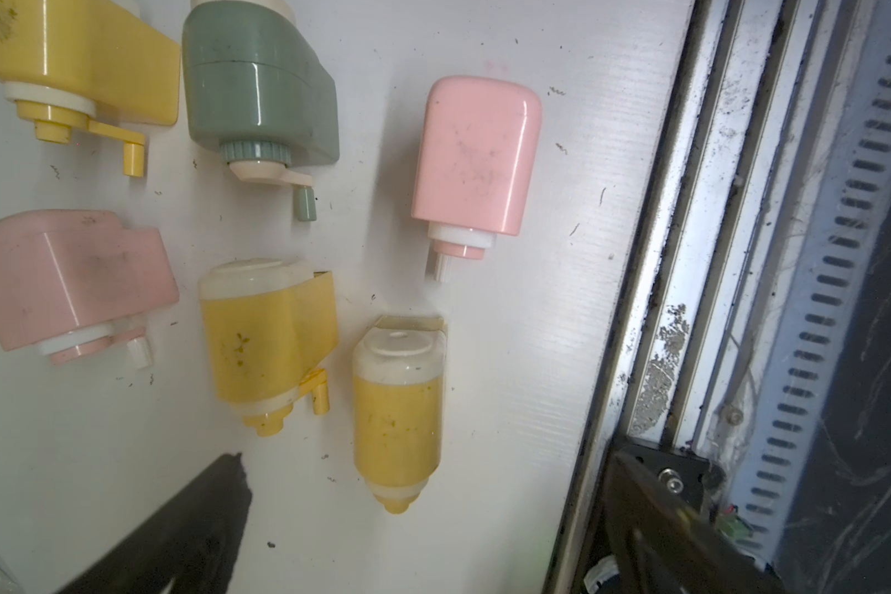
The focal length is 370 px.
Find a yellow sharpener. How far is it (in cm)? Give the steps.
Pixel: (396, 410)
Endpoints: (353, 411), (441, 416)
Size in pixels = sqrt((441 - 353)^2 + (416 - 411)^2) = 88 px
Real size ≈ 4.2 cm
Distance = focal length * real size / size in pixels = 370 * 4.2 / 88 = 17.7 cm
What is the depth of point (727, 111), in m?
0.224
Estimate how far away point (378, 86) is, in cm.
24.0
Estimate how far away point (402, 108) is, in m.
0.240
